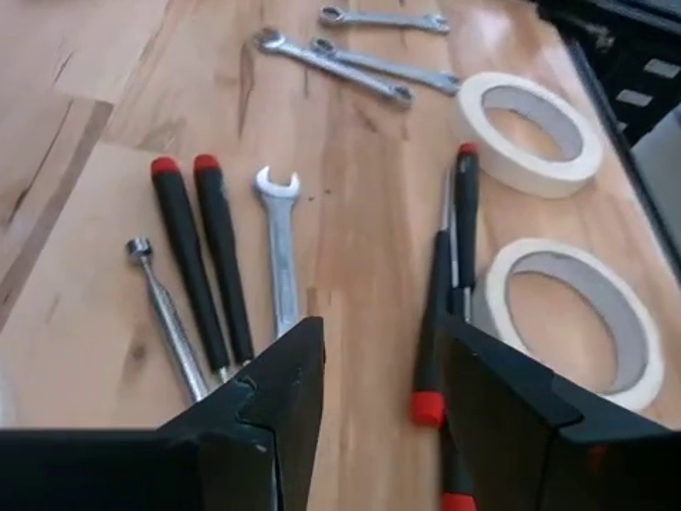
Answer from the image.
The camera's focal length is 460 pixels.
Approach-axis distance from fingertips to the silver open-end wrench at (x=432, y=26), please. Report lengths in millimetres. 359 mm
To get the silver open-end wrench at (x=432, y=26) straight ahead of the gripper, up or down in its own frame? up
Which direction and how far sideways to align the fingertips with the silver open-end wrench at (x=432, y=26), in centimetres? right by 7.1 cm
